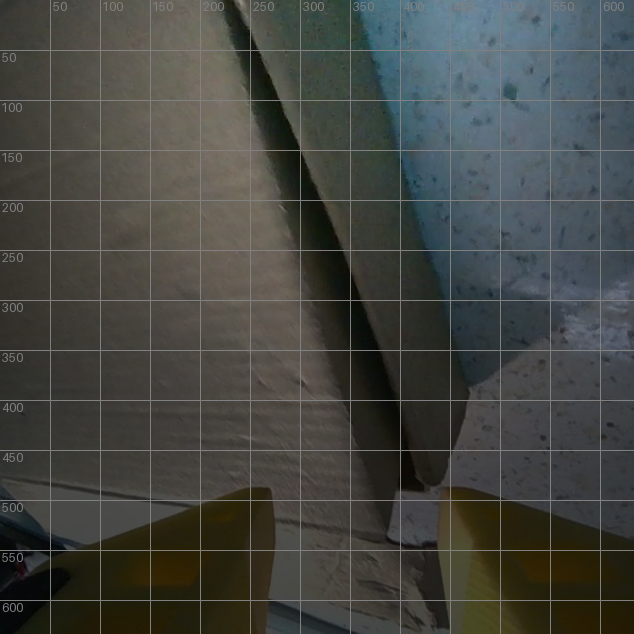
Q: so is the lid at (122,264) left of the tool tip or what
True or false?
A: True
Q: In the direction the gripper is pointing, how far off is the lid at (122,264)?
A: 2.0in
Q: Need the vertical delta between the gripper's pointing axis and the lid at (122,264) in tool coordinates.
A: Up 1.1in
